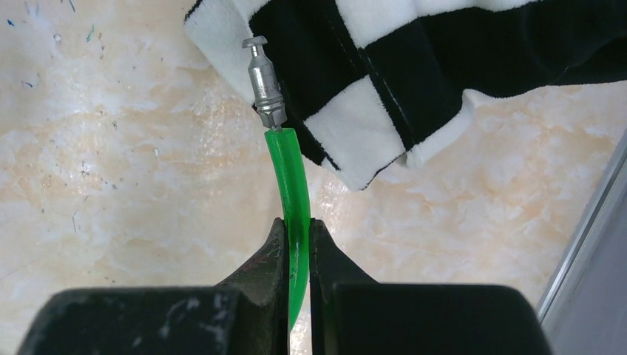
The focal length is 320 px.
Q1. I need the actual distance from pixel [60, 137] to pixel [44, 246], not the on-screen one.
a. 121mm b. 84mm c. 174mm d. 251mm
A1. b

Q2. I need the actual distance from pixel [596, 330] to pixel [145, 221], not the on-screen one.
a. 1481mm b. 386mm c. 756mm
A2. b

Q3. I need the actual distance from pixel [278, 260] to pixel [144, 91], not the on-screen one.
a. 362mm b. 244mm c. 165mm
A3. c

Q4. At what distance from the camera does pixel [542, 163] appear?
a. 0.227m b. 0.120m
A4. a

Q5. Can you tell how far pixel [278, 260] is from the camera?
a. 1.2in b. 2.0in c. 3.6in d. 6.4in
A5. c

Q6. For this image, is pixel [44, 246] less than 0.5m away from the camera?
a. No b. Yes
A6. b

